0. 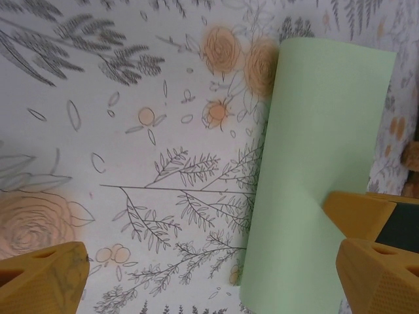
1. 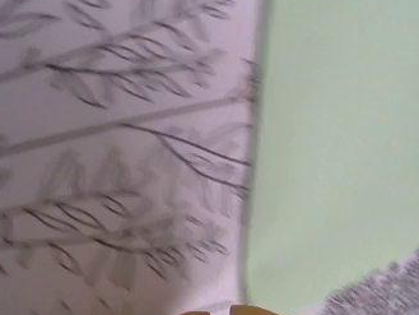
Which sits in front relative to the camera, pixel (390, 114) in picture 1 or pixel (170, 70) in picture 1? pixel (170, 70) in picture 1
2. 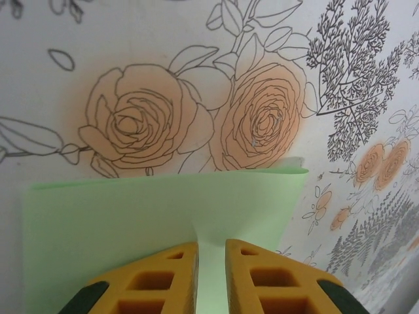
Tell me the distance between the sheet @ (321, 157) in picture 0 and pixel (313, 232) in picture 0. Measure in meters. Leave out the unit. 0.054
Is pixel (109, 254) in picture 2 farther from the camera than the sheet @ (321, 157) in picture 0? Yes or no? no
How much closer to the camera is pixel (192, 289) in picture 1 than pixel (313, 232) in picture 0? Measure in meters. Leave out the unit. 0.081
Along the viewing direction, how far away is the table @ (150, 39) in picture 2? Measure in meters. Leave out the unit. 0.054
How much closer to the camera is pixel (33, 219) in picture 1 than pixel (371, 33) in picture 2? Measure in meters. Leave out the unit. 0.026
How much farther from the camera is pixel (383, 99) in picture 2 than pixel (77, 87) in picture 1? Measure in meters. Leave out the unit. 0.060
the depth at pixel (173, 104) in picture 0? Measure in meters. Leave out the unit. 0.145
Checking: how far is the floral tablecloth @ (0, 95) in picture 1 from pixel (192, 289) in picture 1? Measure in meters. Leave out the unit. 0.056
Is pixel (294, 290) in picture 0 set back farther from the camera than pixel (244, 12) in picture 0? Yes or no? yes
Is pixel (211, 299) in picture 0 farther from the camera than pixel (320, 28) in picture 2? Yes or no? yes
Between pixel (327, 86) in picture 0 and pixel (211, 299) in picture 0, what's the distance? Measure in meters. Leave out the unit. 0.174
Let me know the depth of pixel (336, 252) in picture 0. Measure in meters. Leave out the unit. 0.187
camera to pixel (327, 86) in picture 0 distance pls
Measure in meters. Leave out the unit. 0.161
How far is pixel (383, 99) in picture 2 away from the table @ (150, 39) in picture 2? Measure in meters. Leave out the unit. 0.124
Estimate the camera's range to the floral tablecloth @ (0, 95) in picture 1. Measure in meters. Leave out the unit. 0.062
